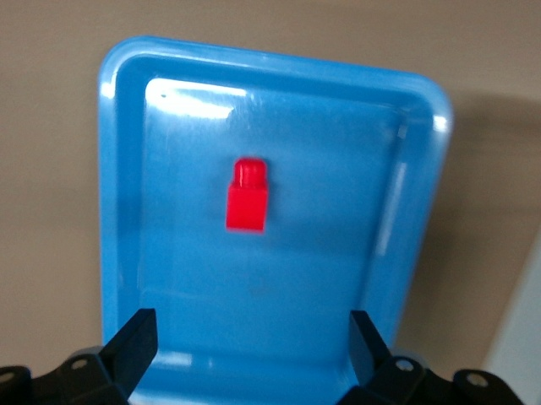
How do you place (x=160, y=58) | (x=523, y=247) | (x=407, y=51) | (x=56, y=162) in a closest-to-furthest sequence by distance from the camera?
(x=160, y=58) < (x=407, y=51) < (x=56, y=162) < (x=523, y=247)

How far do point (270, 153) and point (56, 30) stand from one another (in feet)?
0.631

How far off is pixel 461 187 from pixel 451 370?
19.8 cm

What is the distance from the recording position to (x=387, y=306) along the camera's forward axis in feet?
0.953

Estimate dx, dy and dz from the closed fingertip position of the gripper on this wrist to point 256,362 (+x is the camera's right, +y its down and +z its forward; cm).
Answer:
(-0.7, 10.1, 17.5)

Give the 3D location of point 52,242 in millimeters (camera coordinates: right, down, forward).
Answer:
(-204, 34, 301)

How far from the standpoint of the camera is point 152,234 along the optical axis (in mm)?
299

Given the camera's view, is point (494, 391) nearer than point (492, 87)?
Yes

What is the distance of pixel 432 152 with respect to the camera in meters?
0.250

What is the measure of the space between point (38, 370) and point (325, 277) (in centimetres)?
31.4

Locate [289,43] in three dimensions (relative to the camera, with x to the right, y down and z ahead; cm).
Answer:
(1.3, -12.8, 25.6)

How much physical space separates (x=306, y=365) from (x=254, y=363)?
0.055m

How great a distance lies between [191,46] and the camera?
0.229 m

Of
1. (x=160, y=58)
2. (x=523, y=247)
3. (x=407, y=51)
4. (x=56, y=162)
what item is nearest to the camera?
(x=160, y=58)

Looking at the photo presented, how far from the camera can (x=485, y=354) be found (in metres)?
0.335

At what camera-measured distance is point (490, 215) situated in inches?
11.58

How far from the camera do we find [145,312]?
14.3cm

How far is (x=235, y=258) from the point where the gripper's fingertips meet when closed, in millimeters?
145

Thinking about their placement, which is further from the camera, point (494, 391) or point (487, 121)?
point (487, 121)

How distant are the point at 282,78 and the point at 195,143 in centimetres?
9.1

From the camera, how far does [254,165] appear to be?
26.2 cm

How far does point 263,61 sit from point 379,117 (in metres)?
0.107

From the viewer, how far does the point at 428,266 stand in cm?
30.8

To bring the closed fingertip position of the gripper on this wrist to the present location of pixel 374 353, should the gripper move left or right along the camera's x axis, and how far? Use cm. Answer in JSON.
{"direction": "right", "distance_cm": 4.6}

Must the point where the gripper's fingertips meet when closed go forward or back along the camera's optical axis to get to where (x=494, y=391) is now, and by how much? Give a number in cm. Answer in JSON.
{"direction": "back", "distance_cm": 7.3}

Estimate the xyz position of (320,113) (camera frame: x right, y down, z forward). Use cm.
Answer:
(3.9, -7.7, 27.0)

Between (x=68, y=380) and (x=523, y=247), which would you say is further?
(x=523, y=247)
